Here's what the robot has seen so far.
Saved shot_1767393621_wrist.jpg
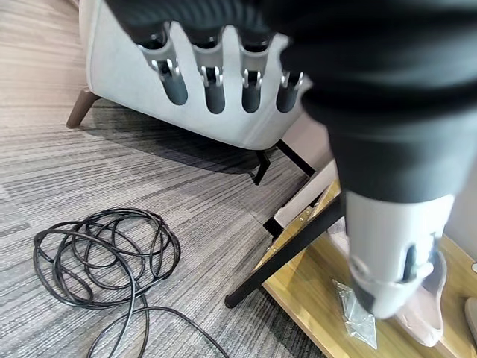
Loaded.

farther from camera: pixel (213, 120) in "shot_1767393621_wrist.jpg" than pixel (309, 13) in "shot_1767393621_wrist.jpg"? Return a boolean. True
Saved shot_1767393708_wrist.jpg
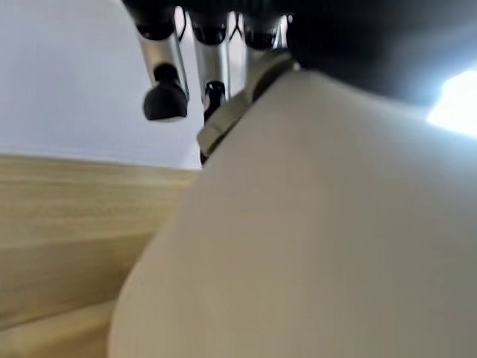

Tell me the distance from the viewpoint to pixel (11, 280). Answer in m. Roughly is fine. Approx. 0.10 meters
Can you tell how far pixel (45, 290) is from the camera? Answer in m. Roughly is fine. Approx. 0.10 meters
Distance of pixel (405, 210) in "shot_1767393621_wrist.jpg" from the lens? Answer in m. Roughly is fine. Approx. 0.06 meters
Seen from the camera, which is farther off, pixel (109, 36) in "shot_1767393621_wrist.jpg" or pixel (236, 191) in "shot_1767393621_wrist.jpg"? Pixel (236, 191) in "shot_1767393621_wrist.jpg"
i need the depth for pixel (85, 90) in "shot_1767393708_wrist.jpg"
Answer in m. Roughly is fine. Approx. 0.15 meters
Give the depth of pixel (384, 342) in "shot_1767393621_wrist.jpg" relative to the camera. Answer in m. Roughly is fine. Approx. 0.41 meters
